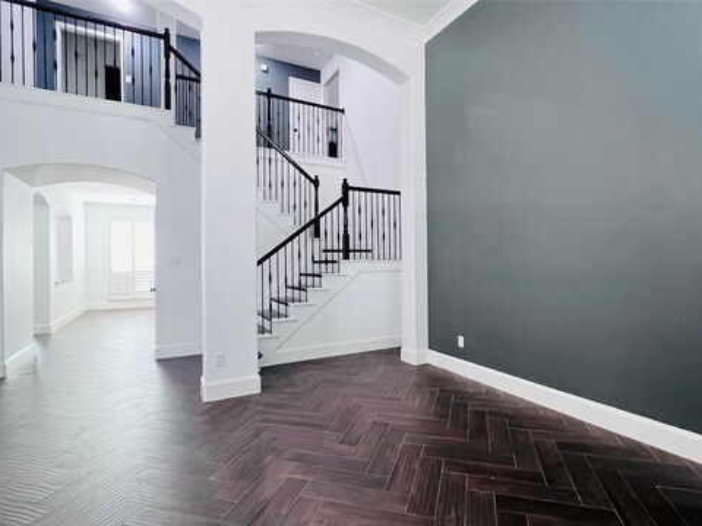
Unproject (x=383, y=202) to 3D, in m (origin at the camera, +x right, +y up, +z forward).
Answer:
(0.54, 0.98, 6.00)

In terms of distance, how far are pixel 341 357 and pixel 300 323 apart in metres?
0.66

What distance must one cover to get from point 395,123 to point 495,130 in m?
3.16

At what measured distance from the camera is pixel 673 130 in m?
2.22

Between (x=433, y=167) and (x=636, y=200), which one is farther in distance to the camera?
(x=433, y=167)

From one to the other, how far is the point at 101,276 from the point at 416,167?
9.14m

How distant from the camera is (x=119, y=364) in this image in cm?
463

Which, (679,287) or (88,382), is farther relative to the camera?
(88,382)

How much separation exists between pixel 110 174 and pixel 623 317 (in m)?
5.70

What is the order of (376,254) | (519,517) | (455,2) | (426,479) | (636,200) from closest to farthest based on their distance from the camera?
1. (519,517)
2. (426,479)
3. (636,200)
4. (455,2)
5. (376,254)

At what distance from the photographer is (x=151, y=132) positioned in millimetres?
4883

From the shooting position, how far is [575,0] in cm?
273

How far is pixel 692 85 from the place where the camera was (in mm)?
2131

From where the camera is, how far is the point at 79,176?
198 inches

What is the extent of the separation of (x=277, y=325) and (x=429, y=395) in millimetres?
1962

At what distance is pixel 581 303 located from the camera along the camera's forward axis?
2743mm

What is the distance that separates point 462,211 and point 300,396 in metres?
2.40

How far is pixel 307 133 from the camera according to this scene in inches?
321

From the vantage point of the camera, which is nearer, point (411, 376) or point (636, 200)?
point (636, 200)

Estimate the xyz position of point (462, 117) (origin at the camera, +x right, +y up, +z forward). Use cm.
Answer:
(116, 149, 379)

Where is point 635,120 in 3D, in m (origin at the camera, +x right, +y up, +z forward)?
(1.91, 0.96, 2.41)

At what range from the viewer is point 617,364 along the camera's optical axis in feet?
8.29

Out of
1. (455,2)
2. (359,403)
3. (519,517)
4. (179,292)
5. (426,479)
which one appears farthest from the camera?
(179,292)
